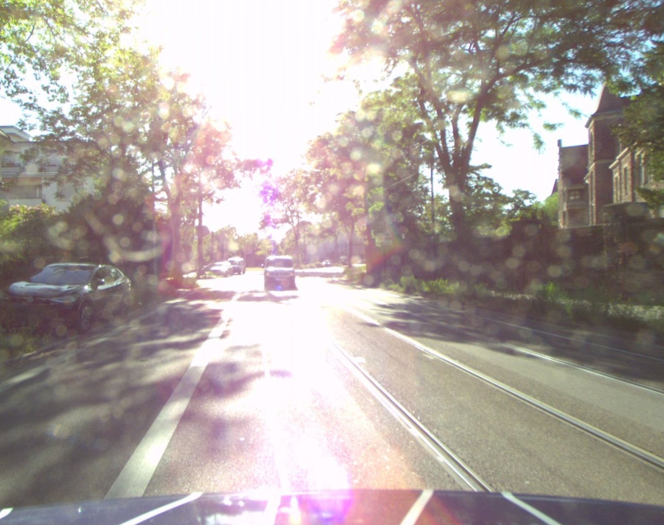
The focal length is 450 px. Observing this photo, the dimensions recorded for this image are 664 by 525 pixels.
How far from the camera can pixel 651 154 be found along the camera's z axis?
17125 mm

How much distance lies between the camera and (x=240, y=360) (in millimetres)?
7395

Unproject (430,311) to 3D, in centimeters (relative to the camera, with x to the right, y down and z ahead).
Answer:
(294, 154, 1464)

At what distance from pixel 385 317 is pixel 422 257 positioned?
662 inches

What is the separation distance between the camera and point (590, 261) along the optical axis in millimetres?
15116

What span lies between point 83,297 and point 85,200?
20.2 metres

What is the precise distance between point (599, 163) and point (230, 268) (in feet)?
156

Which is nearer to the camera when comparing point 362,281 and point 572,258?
point 572,258

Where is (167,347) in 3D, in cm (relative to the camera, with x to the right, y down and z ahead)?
(-338, 171, 869)

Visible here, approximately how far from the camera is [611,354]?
8365mm

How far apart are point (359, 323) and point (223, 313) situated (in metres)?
4.87

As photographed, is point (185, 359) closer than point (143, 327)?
Yes

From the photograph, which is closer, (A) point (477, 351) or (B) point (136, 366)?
(B) point (136, 366)

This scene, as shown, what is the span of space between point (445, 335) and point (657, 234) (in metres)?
6.75

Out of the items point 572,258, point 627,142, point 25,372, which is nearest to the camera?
point 25,372

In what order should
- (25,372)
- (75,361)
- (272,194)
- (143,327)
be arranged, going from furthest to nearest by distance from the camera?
(272,194)
(143,327)
(75,361)
(25,372)

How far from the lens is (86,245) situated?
2497 cm

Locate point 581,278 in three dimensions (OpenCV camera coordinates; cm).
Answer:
(773, 53, 1544)

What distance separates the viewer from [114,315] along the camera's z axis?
12.6 m

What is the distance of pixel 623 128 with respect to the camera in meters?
17.0

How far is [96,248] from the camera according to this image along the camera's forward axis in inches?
1003

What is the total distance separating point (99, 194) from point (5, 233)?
13174 millimetres

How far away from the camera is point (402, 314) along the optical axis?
555 inches
